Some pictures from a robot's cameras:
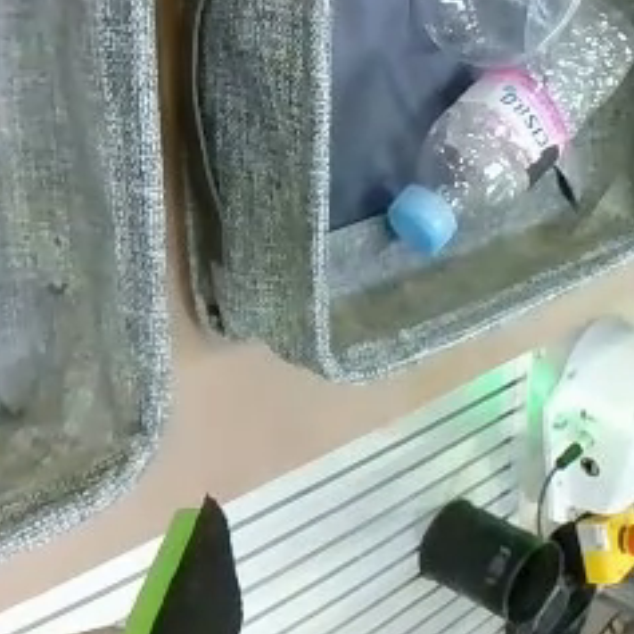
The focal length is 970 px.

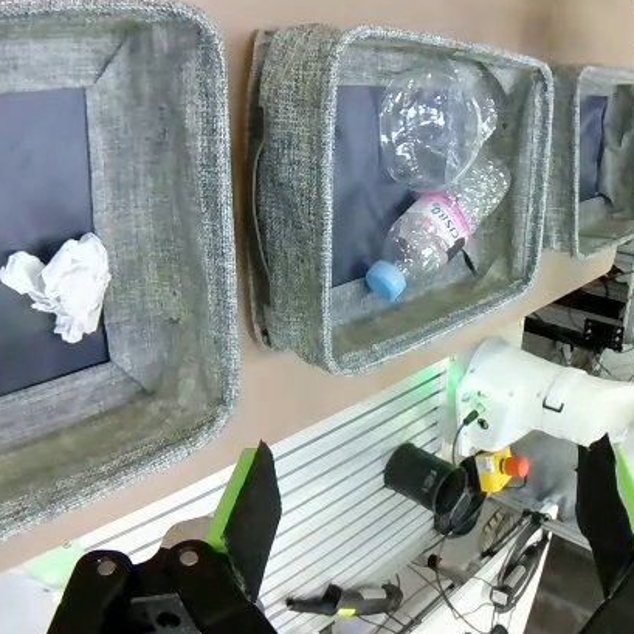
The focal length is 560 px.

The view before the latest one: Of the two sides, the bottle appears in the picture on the right.
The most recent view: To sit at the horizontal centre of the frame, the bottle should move left.
